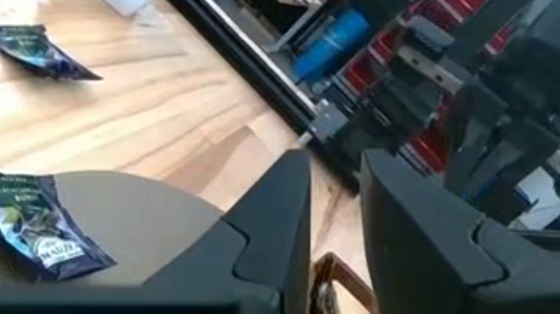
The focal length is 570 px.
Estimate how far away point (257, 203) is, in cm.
8.0
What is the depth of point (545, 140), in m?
0.36
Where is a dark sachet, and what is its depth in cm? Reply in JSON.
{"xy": [39, 231], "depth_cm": 29.5}
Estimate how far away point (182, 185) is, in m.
0.46
